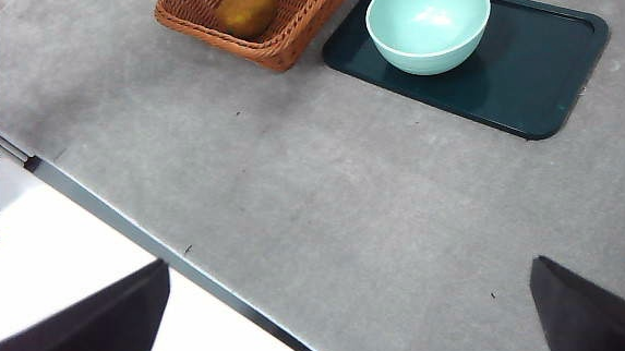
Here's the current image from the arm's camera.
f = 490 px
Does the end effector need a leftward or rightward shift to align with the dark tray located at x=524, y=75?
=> right
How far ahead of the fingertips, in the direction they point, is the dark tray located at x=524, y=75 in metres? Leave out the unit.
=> 0.381
